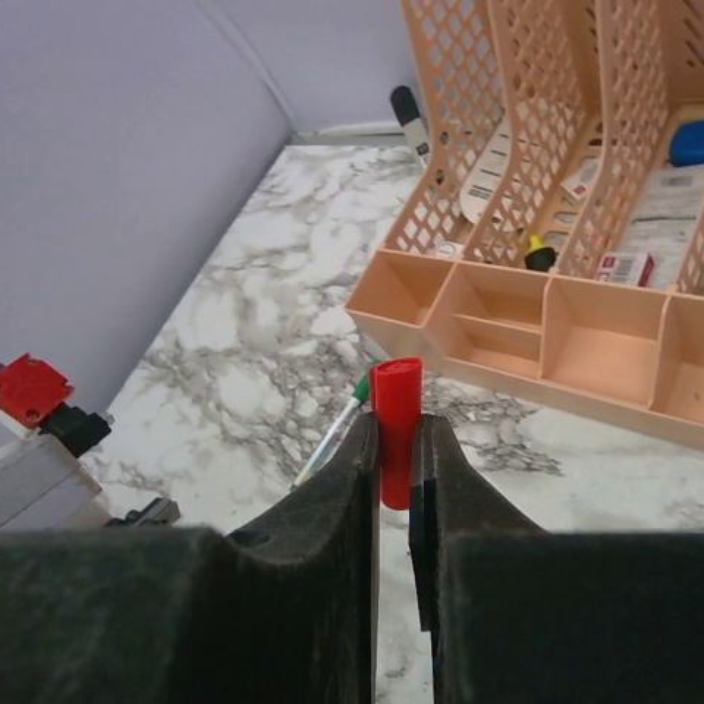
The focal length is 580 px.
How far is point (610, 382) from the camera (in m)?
0.410
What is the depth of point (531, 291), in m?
0.428
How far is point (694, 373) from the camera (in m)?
0.412
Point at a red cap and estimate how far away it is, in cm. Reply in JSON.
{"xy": [395, 380], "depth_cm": 13.6}
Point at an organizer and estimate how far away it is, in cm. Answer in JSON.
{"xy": [506, 74], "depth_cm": 44.1}
